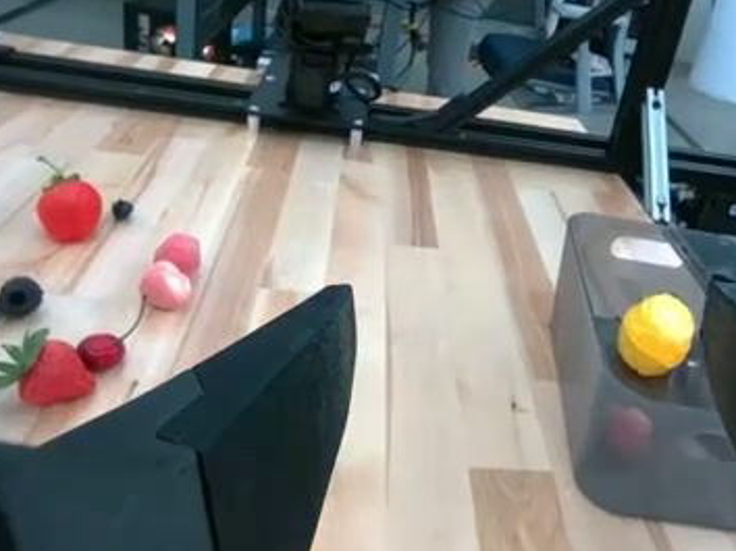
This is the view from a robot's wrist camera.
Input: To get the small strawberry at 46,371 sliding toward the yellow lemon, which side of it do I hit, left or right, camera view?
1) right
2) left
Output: 2) left
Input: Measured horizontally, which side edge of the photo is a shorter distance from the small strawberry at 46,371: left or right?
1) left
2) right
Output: 1) left
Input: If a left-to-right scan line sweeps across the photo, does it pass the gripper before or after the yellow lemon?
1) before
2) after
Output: 1) before
